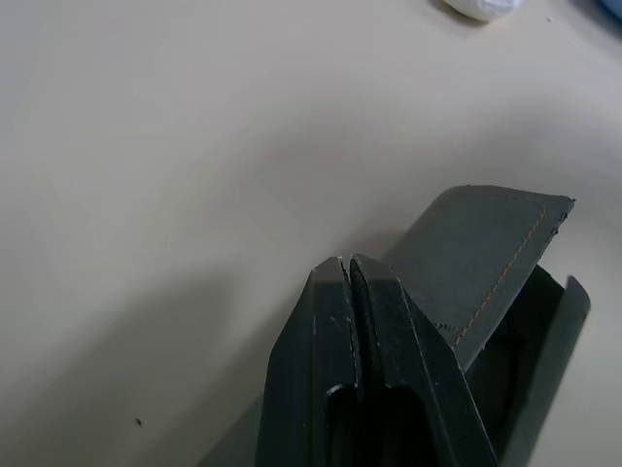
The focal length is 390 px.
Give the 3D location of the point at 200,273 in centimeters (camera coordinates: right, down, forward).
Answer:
(-3.8, 1.3, 13.2)

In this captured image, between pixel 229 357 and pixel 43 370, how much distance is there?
53mm

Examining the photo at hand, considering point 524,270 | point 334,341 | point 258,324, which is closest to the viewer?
point 334,341

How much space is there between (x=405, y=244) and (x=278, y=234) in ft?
0.155

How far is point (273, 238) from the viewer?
144 millimetres

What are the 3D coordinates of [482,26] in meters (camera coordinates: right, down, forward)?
(0.115, -0.141, 0.253)

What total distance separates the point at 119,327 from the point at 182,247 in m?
0.033

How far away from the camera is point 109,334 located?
11.8cm

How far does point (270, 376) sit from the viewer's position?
61 mm

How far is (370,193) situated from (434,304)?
7.5 centimetres

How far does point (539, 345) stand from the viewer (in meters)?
0.147

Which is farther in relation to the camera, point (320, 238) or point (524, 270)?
point (320, 238)

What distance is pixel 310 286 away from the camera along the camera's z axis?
3.09 inches

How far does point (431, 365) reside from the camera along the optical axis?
61 millimetres

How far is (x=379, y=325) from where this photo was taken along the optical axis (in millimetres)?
66

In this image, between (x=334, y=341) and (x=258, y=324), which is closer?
(x=334, y=341)

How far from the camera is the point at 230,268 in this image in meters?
0.136

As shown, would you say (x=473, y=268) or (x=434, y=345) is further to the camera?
(x=473, y=268)

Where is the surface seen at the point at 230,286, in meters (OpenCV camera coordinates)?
(-0.028, 0.017, 0.133)

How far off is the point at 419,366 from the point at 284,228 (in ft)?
0.310

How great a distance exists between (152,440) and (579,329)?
16.4 centimetres

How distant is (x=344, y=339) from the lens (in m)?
0.065

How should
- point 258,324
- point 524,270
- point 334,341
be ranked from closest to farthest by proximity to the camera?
point 334,341, point 524,270, point 258,324
